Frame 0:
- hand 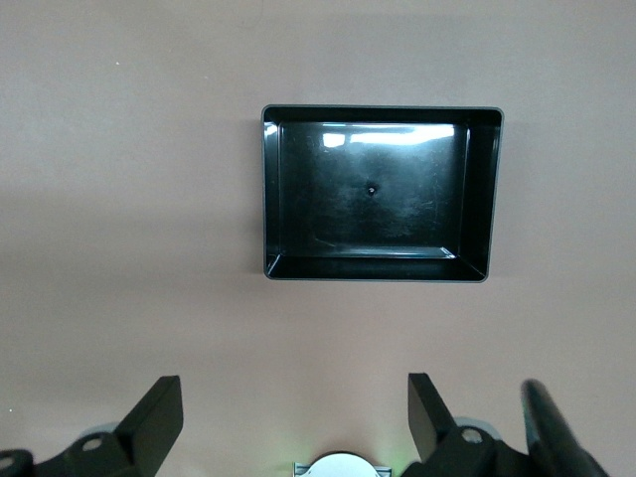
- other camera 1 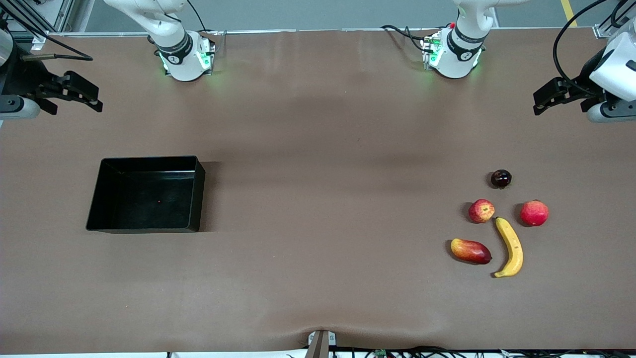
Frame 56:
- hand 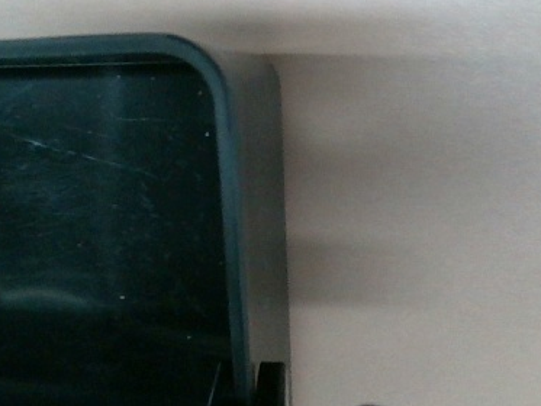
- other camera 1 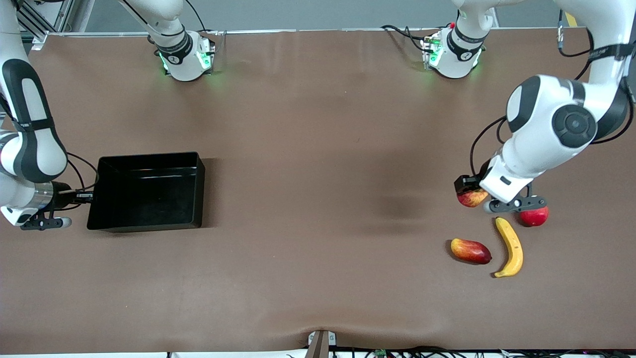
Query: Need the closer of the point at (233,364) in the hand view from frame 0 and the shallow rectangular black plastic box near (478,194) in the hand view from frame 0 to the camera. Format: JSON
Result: {"value": "shallow rectangular black plastic box near (478,194) in the hand view from frame 0"}
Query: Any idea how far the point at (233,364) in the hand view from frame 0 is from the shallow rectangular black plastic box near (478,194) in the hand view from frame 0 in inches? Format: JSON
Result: {"value_in": 19.8}
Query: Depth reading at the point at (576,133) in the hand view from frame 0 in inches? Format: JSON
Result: {"value_in": 23.4}
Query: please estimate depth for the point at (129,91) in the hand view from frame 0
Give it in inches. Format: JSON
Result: {"value_in": 23.7}
